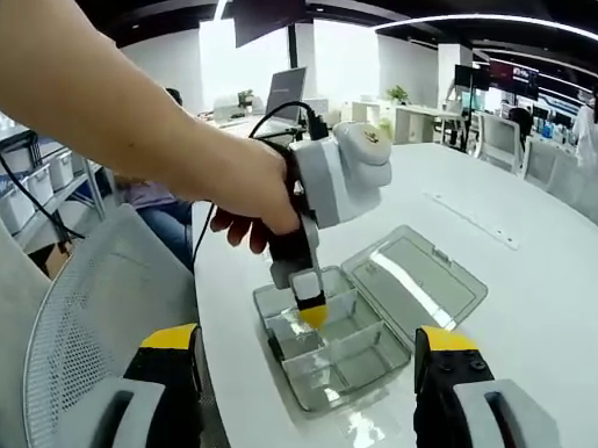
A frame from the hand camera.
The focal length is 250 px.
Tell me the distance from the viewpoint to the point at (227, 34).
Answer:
114.1 inches
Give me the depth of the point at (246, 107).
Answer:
97.8 inches
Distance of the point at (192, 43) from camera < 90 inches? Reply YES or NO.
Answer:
NO
